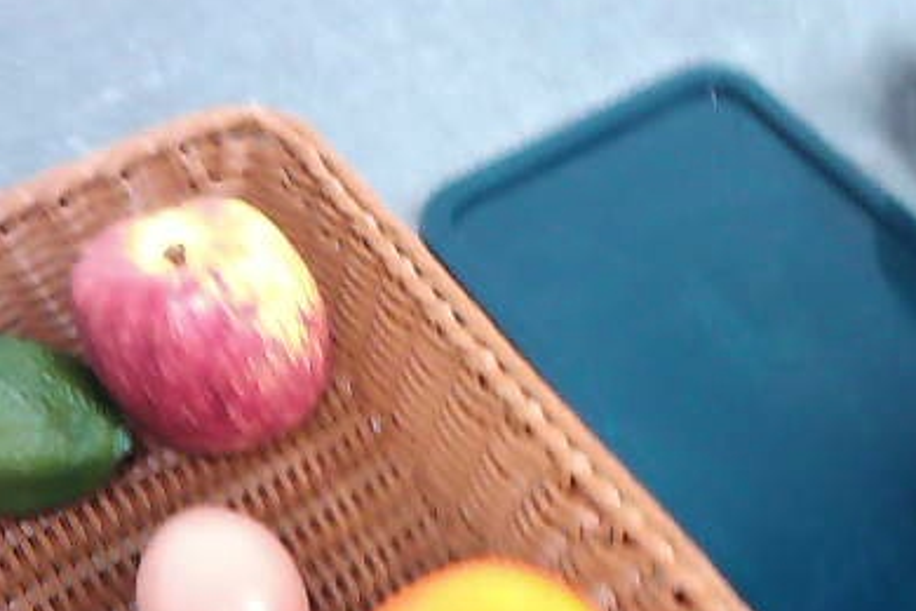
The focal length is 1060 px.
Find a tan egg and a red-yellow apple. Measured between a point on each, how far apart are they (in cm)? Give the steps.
Tan egg: pixel (224, 602), depth: about 28.3 cm
Red-yellow apple: pixel (203, 323), depth: about 30.2 cm
Gap in the image plane: about 7.7 cm
Depth gap = 30.2 - 28.3 = 1.9 cm
Total distance = sqrt(gap in the image plane^2 + depth gap^2) = sqrt(7.7^2 + 1.9^2) = 7.9 cm
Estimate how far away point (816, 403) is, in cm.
37.9
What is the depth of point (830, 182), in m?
0.44
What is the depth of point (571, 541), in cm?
30.1
